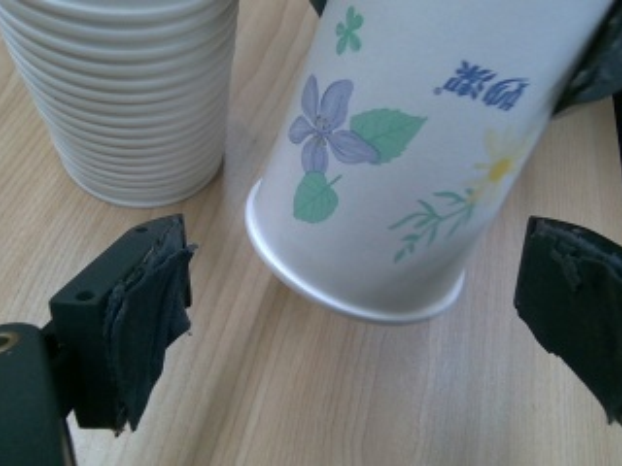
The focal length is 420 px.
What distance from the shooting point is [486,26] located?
0.241 feet

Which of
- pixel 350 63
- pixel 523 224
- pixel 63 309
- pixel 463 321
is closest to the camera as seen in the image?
pixel 63 309

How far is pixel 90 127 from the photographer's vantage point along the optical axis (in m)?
0.138

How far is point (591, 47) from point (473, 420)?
0.148 m

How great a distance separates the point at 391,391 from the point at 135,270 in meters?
0.131

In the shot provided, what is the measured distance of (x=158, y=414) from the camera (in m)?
0.148

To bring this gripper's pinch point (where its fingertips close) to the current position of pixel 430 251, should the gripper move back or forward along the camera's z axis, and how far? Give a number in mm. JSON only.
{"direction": "back", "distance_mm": 18}

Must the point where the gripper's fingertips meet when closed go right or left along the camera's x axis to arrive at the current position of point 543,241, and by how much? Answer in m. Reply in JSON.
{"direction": "right", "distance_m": 0.040}

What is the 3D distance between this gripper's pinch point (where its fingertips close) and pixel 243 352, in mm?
74

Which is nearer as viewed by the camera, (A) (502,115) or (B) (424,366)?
(A) (502,115)

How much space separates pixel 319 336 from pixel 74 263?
102 millimetres

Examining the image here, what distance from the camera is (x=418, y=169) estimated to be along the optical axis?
8.6cm

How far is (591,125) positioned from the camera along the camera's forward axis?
28.5 cm

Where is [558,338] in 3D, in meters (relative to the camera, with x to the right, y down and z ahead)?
(0.052, 0.022, 0.087)

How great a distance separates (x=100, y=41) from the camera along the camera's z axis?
0.357 ft

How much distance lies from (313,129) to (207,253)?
0.335ft

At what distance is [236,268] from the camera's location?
18.0 centimetres

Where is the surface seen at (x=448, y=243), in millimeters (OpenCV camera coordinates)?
(31, 2, 95)

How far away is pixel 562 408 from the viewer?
0.610ft

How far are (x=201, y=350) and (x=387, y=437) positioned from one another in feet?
0.262

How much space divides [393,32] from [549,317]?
67 millimetres

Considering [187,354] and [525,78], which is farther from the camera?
[187,354]

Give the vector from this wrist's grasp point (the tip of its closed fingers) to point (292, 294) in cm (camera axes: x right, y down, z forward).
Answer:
(-1.7, 1.9, 6.7)

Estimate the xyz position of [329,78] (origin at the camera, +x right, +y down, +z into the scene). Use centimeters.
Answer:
(0.4, -3.3, 8.9)

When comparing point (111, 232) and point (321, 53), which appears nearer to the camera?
point (321, 53)

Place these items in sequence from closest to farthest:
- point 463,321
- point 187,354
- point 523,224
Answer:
point 187,354 < point 463,321 < point 523,224

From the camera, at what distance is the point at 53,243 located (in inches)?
6.58
